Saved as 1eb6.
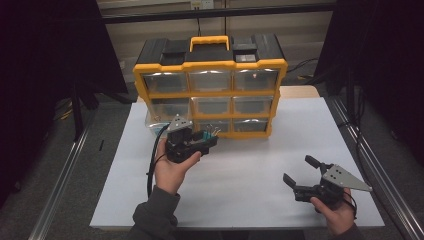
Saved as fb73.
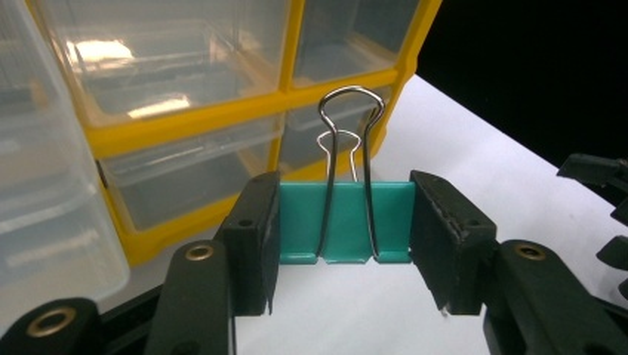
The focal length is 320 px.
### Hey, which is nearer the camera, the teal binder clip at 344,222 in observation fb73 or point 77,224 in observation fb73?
teal binder clip at 344,222 in observation fb73

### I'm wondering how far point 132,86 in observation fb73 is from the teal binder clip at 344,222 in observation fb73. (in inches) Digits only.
5.2

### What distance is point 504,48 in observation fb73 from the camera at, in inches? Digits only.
38.2

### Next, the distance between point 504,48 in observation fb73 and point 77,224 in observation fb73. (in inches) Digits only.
45.1

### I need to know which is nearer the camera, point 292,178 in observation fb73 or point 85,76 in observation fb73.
point 85,76 in observation fb73

